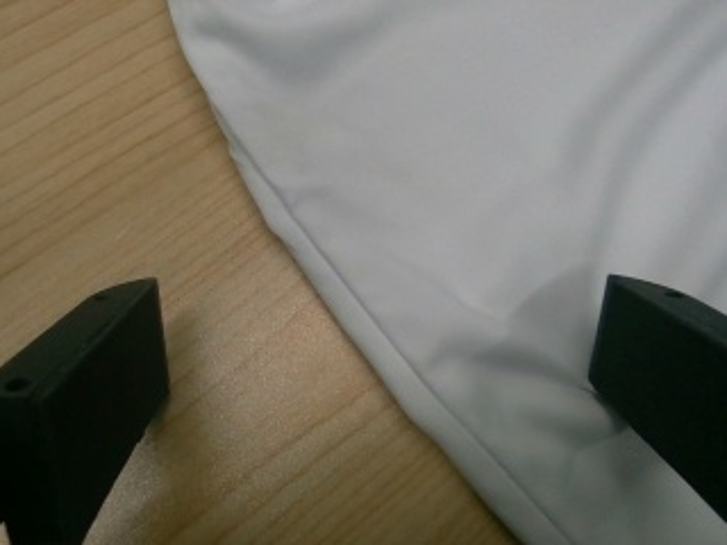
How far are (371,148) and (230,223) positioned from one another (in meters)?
0.039

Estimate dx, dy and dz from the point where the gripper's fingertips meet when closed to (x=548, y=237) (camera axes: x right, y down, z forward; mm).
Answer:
(42, -16, 6)

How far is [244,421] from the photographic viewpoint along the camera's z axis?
0.324ft

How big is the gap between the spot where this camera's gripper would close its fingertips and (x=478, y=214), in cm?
3.4

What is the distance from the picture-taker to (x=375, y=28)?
13.7 centimetres

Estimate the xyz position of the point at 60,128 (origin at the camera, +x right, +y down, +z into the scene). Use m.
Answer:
(-0.077, -0.036, 0.119)

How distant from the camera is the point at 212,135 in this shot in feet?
0.398

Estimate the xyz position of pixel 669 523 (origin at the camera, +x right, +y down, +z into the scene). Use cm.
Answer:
(5.4, 4.4, 9.1)

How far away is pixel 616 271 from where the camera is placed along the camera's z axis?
4.64 inches

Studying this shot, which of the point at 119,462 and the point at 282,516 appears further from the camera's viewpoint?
the point at 282,516

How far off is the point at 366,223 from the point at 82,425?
0.073m

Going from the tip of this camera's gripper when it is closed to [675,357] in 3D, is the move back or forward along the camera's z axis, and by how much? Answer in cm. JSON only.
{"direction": "back", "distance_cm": 3.8}

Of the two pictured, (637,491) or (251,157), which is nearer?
(637,491)

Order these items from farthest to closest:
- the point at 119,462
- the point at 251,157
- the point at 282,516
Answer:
the point at 251,157 > the point at 282,516 > the point at 119,462

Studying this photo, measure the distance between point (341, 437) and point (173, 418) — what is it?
35 mm

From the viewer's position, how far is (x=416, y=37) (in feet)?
0.448

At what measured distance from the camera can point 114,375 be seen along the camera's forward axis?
0.069 m

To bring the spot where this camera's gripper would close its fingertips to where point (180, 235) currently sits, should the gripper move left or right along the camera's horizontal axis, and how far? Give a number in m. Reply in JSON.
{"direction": "left", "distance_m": 0.043}

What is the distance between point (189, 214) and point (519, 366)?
82mm

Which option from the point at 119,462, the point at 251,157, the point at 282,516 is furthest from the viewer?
the point at 251,157

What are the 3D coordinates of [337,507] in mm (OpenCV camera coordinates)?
(-5, 46, 95)

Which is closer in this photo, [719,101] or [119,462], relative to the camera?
[119,462]

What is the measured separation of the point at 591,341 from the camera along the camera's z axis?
0.367 ft

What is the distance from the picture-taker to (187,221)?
11.2 centimetres

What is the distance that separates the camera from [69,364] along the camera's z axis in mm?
59

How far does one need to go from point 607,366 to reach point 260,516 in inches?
2.77

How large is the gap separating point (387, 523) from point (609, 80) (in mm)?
125
